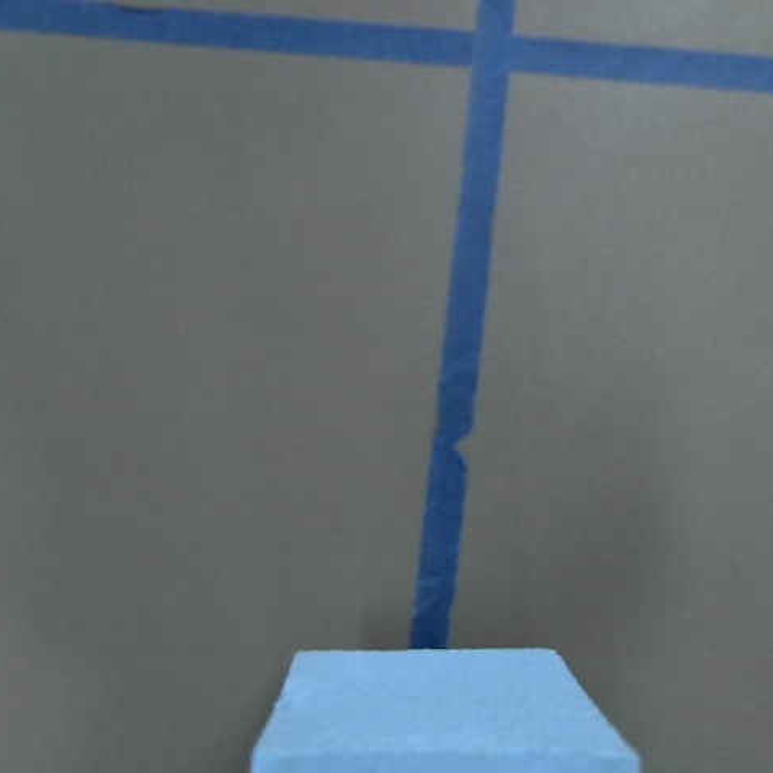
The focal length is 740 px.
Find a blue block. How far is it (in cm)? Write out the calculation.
Location: (409, 709)
Edges: (274, 710), (598, 710)
Size in pixels = 598 − 274 = 324 px
Physical size ≈ 5.5 cm
Distance from the camera = focal length × physical size ÷ size in pixels = 740 × 5.5 ÷ 324 = 12.6 cm
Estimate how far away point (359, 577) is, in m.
0.185
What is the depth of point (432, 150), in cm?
19.3
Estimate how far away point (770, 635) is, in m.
0.184
